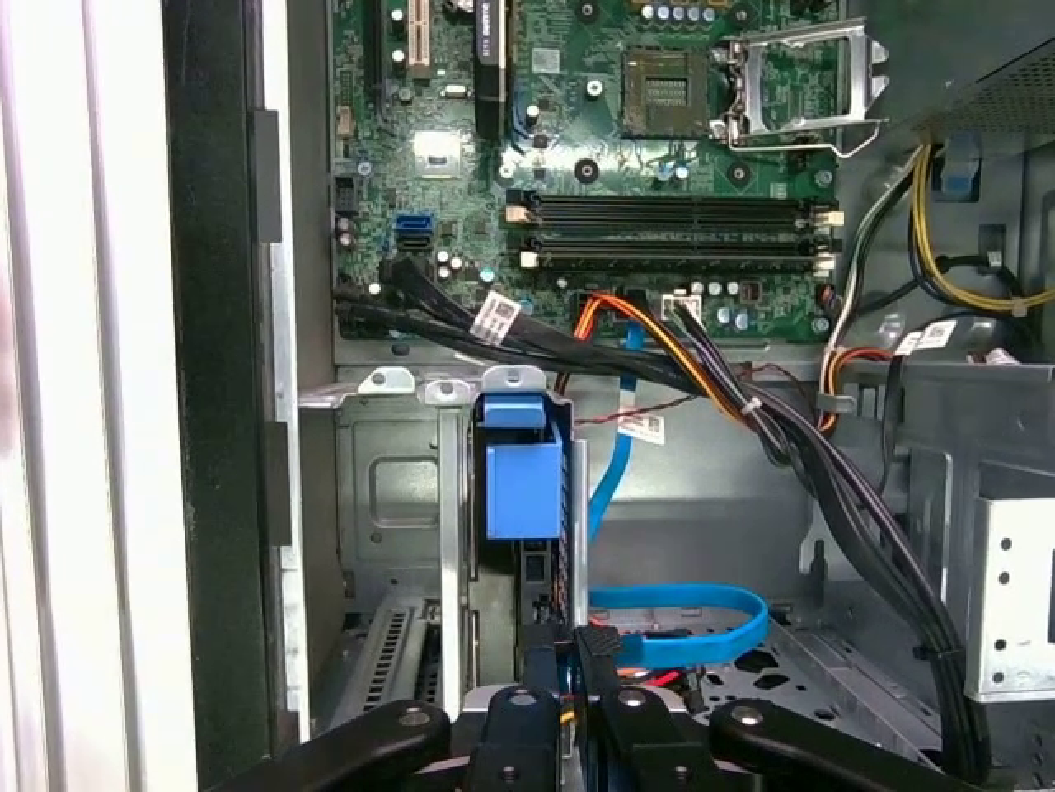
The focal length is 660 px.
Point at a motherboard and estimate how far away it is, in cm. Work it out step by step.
Pixel: (529, 147)
Edges: (333, 171), (834, 171)
Size in pixels = 834 - 333 = 501 px
True size: about 24.3 cm
Depth = focal length * true size / size in pixels = 660 * 24.3 / 501 = 32.0 cm
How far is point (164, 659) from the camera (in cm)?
33.7
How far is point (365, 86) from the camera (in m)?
0.304
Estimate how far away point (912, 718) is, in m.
0.251
